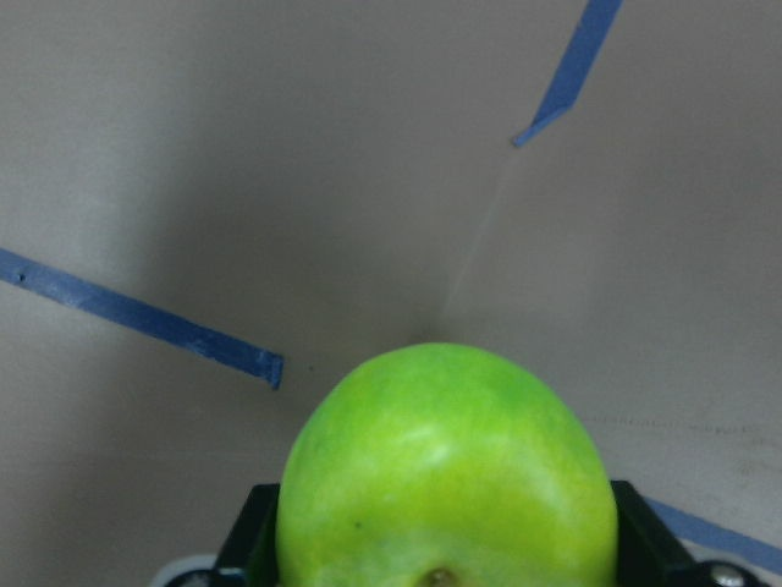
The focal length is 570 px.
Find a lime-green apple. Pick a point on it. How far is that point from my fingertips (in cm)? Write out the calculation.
Where the fingertips would meet: at (438, 499), depth ≈ 16.0 cm
Lime-green apple: at (441, 470), depth ≈ 12.6 cm
Ahead = object depth - fingertip depth = 12.6 - 16.0 = -3.4 cm
Right of the fingertips ≈ -0.2 cm
Down from the fingertips ≈ -1.9 cm
Straight-line distance = sqrt(ahead^2 + right^2 + down^2) = sqrt((-3.4)^2 + (-0.2)^2 + (-1.9)^2) = 3.9 cm
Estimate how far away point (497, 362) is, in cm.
15.7
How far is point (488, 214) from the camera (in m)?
0.185
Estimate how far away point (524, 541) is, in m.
0.124
